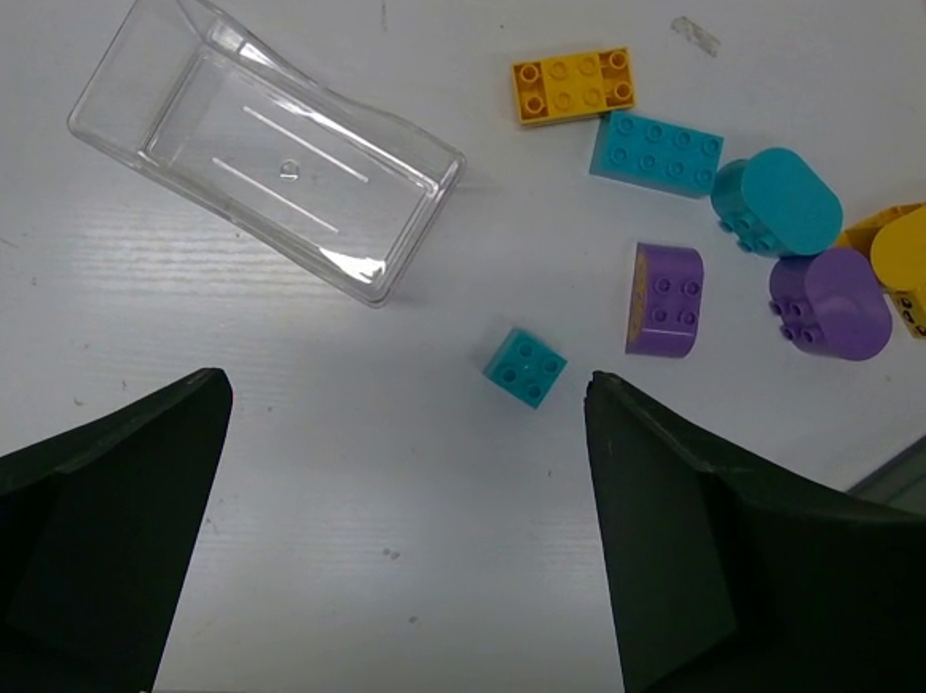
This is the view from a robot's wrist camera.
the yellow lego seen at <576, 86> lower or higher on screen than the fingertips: Higher.
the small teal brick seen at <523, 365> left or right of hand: Right.
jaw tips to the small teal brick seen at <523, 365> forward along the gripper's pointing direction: 11 centimetres.
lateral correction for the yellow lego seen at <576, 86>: Right by 9 centimetres.
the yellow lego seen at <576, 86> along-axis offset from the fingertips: 22 centimetres.
